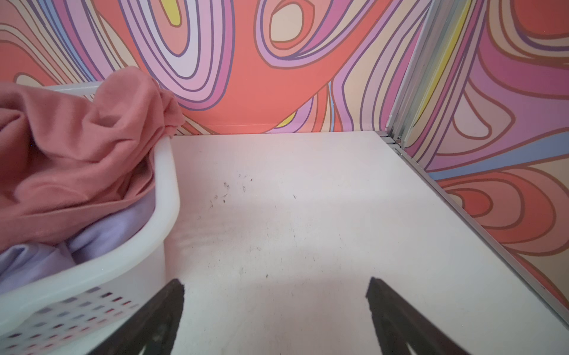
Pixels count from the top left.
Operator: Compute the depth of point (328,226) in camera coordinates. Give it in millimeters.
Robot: Roughly 237 millimeters
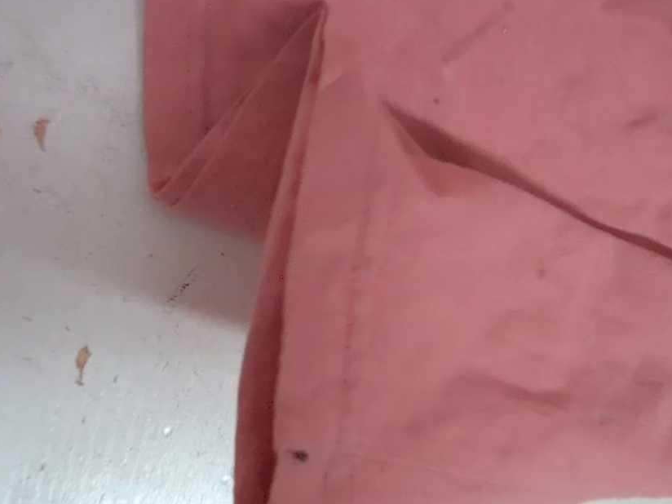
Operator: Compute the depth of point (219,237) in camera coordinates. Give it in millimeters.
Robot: Roughly 166 millimeters
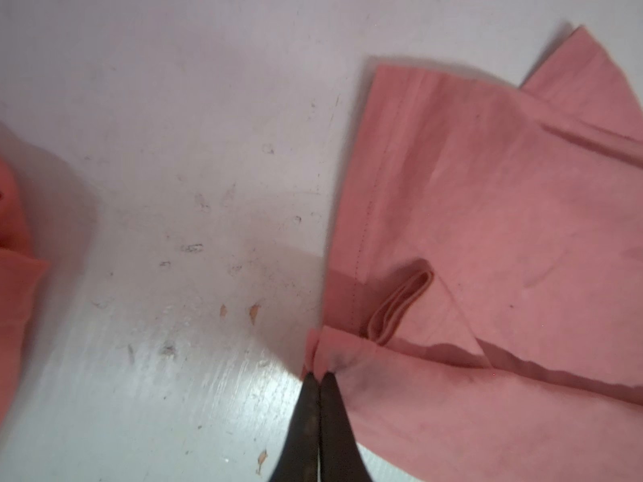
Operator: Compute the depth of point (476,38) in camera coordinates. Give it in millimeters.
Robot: Roughly 121 millimeters
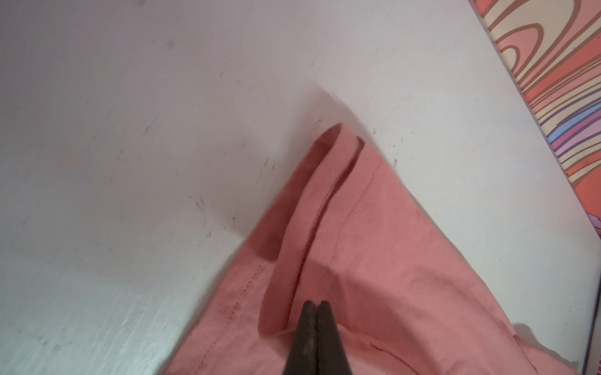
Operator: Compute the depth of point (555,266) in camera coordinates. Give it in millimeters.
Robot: Roughly 329 millimeters
